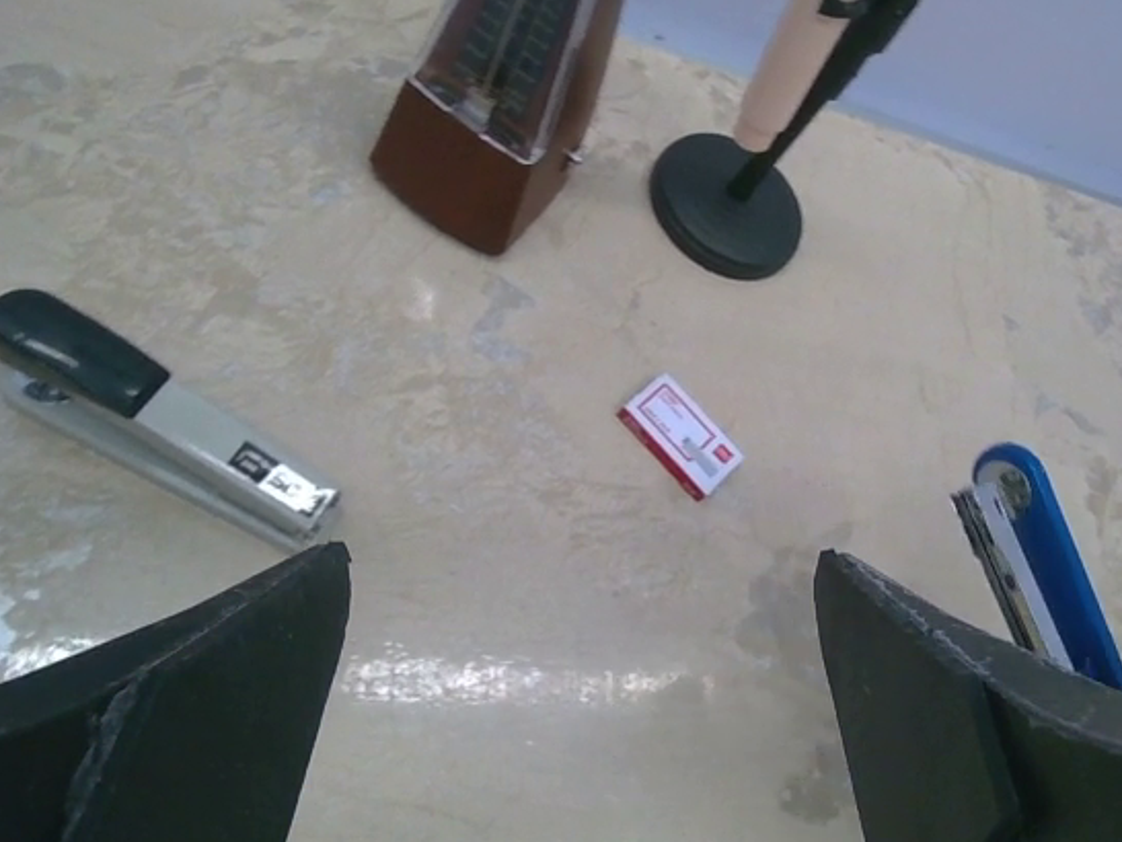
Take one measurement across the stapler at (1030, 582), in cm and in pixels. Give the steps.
Physical size ≈ 4.0 cm
Edge pixels: (997, 597), (1082, 561)
Size in pixels = √((1082 - 997)² + (597 - 561)²) = 92 px
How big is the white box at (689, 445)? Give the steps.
Physical size ≈ 6.7 cm
Edge pixels: (641, 393), (722, 480)
Size in pixels = √((722 - 641)² + (480 - 393)²) = 119 px
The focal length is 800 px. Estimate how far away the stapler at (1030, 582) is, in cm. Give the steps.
Depth = focal length × physical size / size in pixels = 800 × 4.0 / 92 = 34.8 cm
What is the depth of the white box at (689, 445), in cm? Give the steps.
Depth = focal length × physical size / size in pixels = 800 × 6.7 / 119 = 45.0 cm
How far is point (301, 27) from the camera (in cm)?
47.8
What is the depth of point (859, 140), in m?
0.657
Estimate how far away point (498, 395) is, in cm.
43.1
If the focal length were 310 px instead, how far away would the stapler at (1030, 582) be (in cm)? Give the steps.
Depth = focal length × physical size / size in pixels = 310 × 4.0 / 92 = 13.5 cm
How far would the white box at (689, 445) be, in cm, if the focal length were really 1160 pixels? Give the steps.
Depth = focal length × physical size / size in pixels = 1160 × 6.7 / 119 = 65.3 cm
